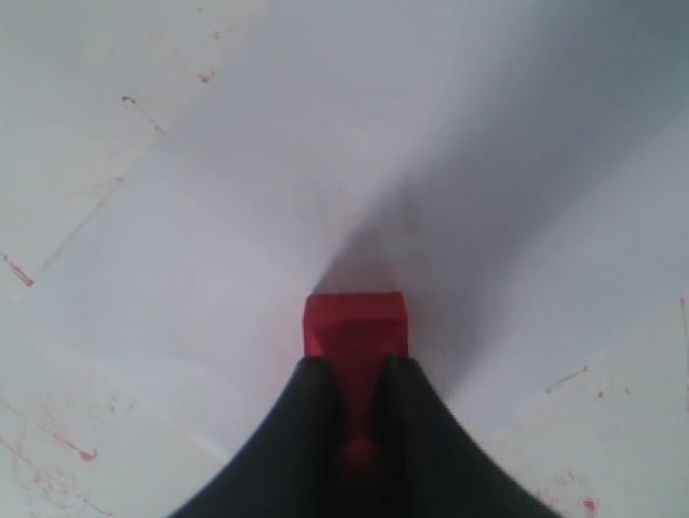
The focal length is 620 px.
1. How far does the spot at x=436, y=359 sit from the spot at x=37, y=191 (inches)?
3.7 inches
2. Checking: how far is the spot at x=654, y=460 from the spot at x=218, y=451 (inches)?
4.1 inches
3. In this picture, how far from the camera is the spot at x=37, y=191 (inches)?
5.2 inches
